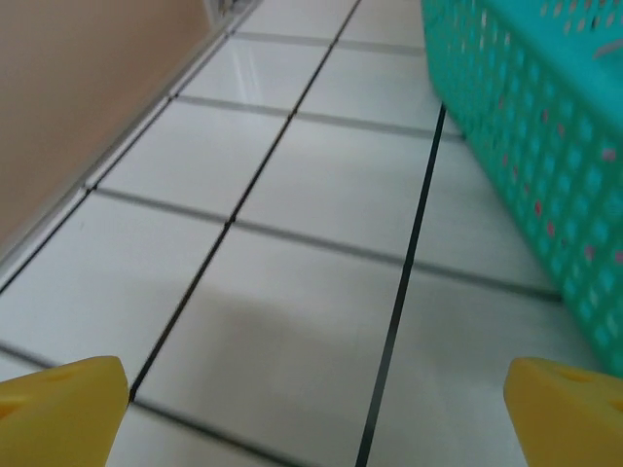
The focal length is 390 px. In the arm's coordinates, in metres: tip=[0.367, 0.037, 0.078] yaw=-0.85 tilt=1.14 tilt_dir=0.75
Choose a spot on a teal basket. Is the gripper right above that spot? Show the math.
Teal basket: at (527, 72)
Spot straight below the gripper: (324, 436)
Gap right in the picture ≈ 0.076 m
Gap up in the picture ≈ 0.097 m
Picture right, in the arm's axes = (cos(yaw), sin(yaw)) = (cos(-0.85), sin(-0.85)) = (0.660, -0.751)
Picture up, in the arm's axes = (-sin(yaw), cos(yaw)) = (0.751, 0.660)
Move = gap right * picture right + gap up * picture up = 0.076 * (0.660, -0.751) + 0.097 * (0.751, 0.660) = (0.123, 0.007) m
Target = tip + move = (0.367, 0.037) + (0.123, 0.007) = (0.490, 0.044) m
Length of the move = sqrt(0.123^2 + 0.007^2) = 0.123 m
Lined up (within 0.02 m)? 0.123 >= 0.02, so no
